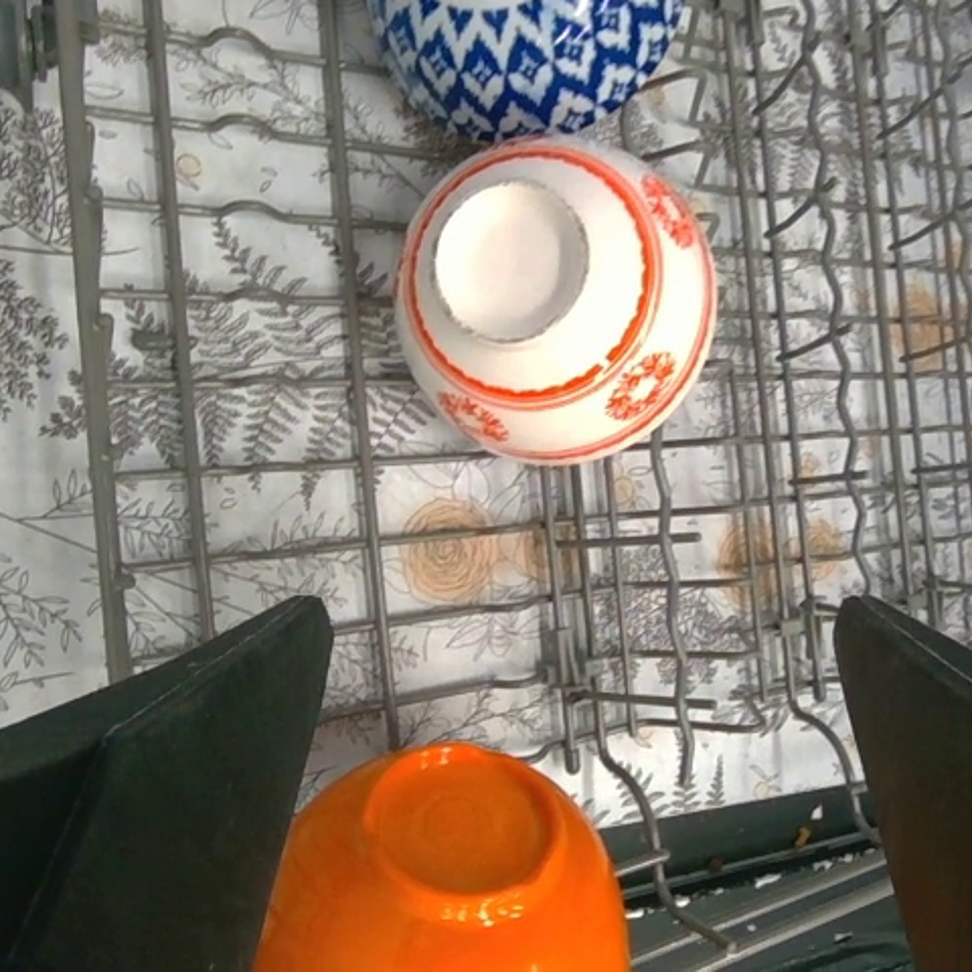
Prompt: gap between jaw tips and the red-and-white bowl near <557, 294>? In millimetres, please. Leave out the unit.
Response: 127

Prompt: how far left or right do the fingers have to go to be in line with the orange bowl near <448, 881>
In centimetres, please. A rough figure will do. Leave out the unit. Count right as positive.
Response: -4

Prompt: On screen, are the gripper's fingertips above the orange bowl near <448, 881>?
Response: yes

